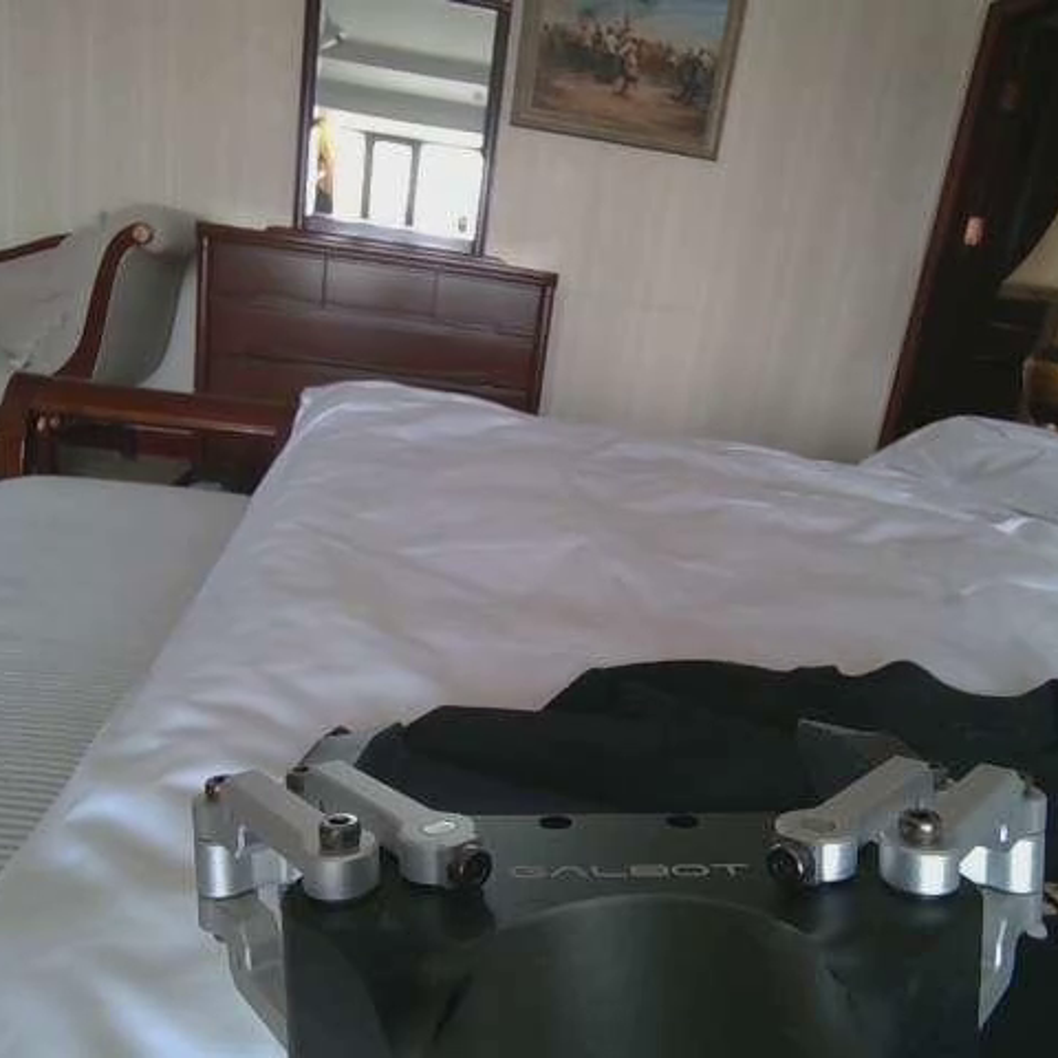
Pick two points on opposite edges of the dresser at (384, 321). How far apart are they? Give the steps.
Physical size: about 113.5 cm
Edges: (200, 309), (547, 333)
Apparent size = sqrt((547 - 200)^2 + (333 - 309)^2) = 348 px
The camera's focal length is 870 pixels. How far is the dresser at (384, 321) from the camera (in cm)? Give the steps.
Depth = focal length * physical size / apparent size = 870 * 113.5 / 348 = 283.8 cm
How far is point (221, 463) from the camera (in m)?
2.92
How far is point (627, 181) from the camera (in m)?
3.31
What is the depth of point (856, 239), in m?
3.51
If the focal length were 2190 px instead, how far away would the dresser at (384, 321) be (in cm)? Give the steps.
Depth = focal length * physical size / apparent size = 2190 * 113.5 / 348 = 714.3 cm
